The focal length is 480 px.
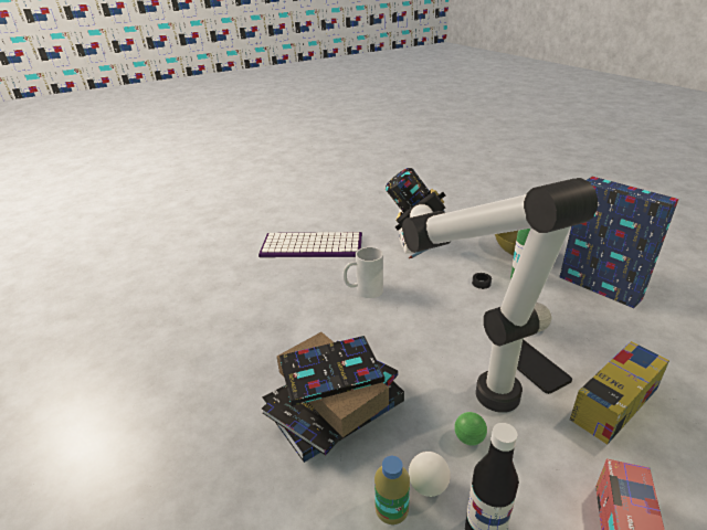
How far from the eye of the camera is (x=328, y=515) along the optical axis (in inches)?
30.03

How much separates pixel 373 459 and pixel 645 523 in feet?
1.338

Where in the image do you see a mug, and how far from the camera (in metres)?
(367, 272), 1.195 metres

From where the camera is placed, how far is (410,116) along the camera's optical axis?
8.500ft

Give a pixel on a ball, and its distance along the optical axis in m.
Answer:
(429, 474), 0.749 m

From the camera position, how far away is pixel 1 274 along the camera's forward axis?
1.404 meters

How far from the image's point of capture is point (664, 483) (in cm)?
78.6

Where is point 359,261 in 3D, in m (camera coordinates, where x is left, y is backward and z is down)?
(-0.015, -1.189, -0.010)

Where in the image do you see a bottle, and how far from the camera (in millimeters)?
(391,491), 703 millimeters

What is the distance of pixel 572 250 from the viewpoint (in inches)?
48.07

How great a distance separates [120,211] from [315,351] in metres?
1.163

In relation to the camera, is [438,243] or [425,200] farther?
[425,200]

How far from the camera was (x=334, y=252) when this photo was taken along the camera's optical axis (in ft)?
4.625

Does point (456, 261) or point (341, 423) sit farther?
point (456, 261)

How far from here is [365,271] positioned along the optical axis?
1195mm

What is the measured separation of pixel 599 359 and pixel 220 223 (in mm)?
1189

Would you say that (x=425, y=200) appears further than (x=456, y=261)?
No

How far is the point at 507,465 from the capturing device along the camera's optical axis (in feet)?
2.033

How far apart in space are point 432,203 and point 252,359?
0.516m

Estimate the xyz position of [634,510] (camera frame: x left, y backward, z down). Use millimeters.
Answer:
(-394, -675, 344)

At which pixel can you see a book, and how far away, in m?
(329, 370), 0.887 m
